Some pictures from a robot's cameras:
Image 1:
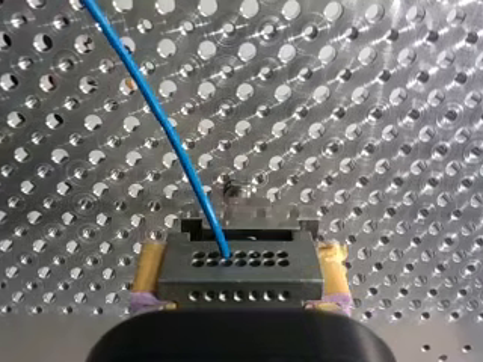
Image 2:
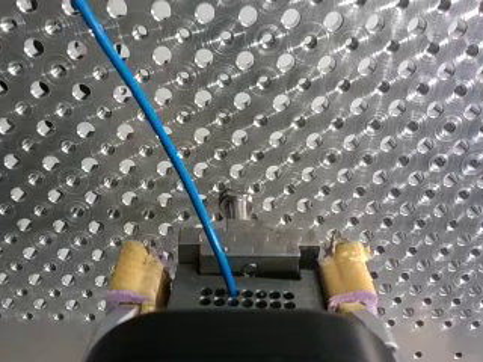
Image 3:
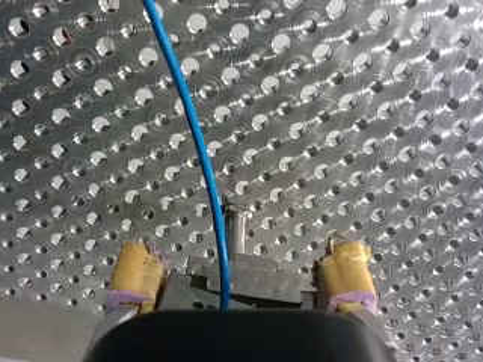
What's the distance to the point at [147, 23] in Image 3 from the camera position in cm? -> 21.7
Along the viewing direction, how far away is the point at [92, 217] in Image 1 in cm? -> 27.6
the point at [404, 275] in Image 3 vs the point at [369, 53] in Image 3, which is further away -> point at [404, 275] in Image 3
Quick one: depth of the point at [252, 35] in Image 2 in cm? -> 22.4
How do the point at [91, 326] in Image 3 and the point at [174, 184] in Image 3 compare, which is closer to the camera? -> point at [174, 184] in Image 3
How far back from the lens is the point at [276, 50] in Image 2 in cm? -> 22.8
